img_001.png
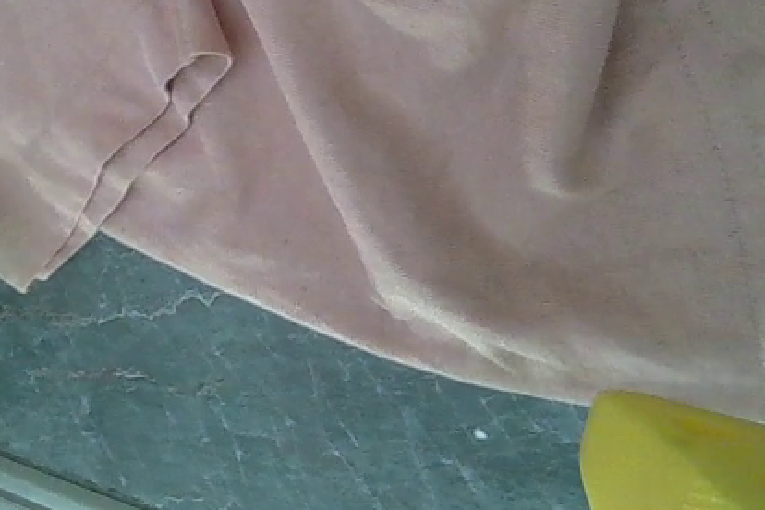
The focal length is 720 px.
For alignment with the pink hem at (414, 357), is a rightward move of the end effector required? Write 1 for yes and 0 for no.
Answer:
1
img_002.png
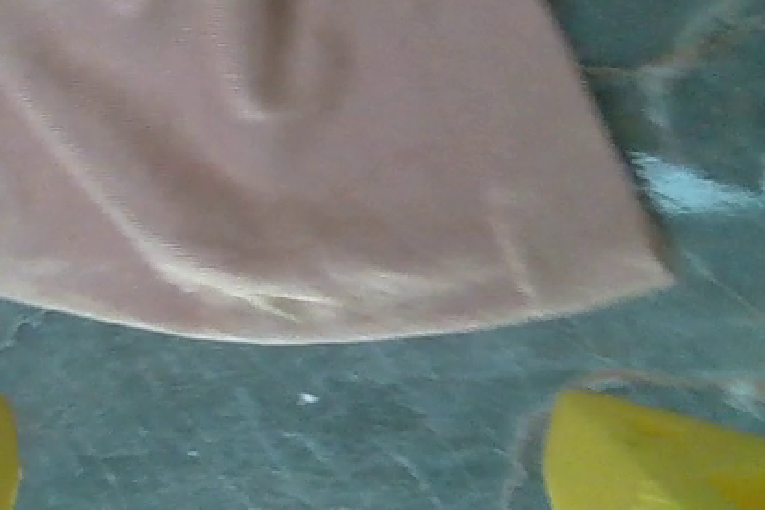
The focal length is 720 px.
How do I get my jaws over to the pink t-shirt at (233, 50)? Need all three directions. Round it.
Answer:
1 cm to the left, 3 cm up and 6 cm forward to get there.
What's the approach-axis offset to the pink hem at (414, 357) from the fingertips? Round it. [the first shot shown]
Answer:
Close to 8 cm.
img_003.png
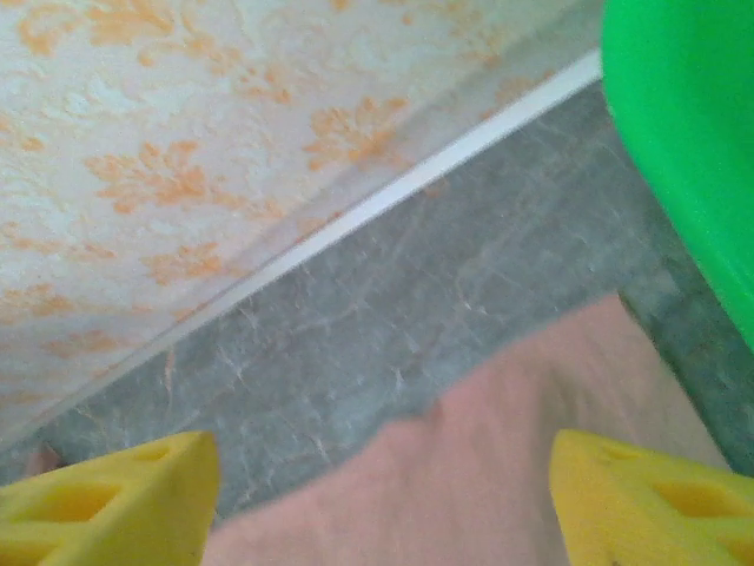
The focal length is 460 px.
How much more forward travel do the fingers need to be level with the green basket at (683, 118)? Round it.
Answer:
It's 3 cm.
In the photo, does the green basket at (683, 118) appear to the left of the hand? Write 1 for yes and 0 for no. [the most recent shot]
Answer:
0
